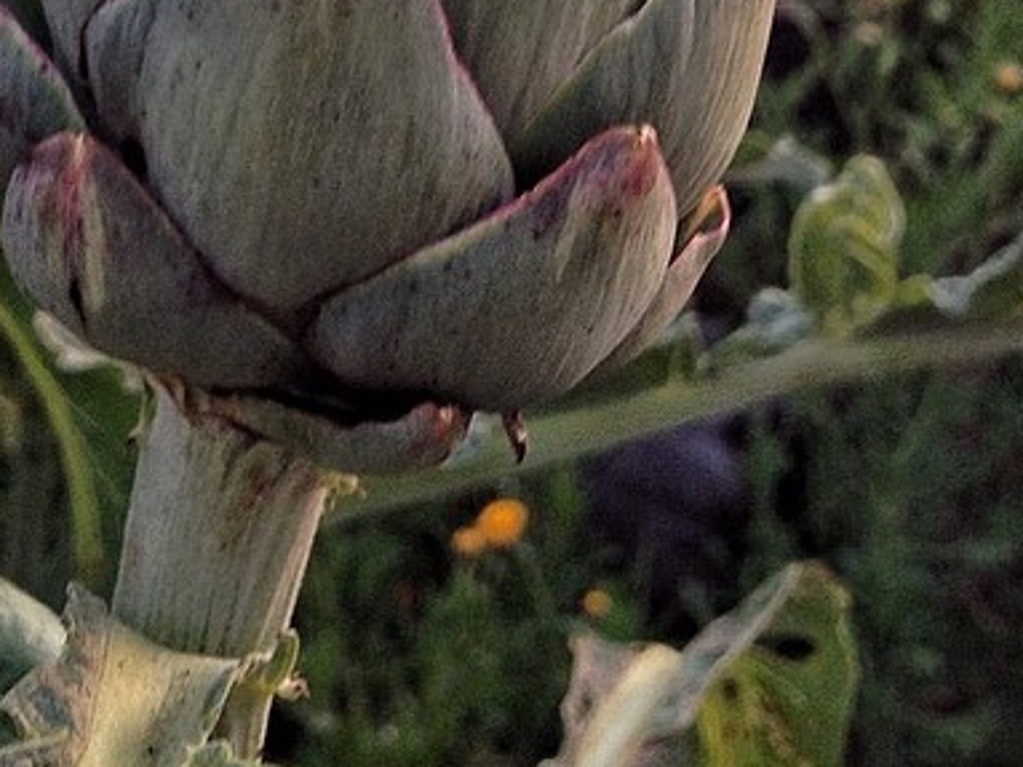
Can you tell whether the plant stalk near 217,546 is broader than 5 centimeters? No
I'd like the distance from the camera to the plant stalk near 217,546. Approximately 35.8 centimeters
